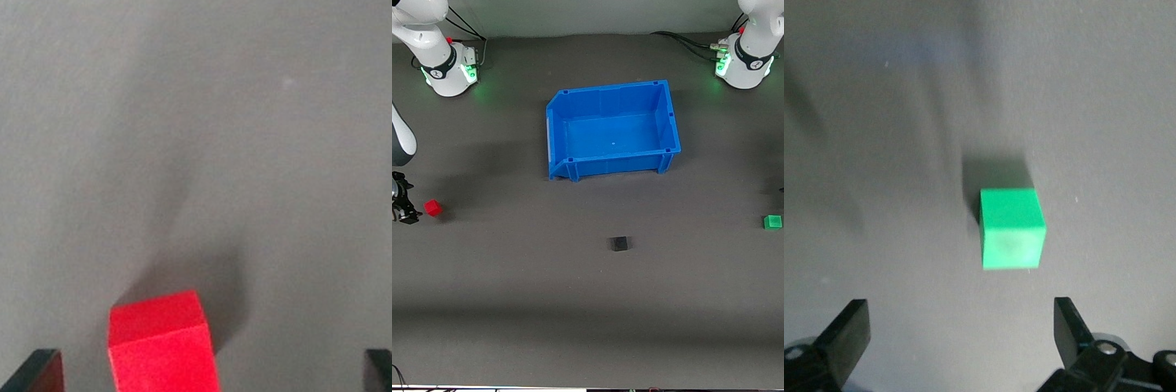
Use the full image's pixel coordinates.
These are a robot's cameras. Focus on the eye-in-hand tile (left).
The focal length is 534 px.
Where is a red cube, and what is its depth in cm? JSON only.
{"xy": [162, 361], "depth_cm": 17.3}
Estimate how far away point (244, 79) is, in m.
0.207
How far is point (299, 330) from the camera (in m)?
0.228
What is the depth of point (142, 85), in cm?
19.9
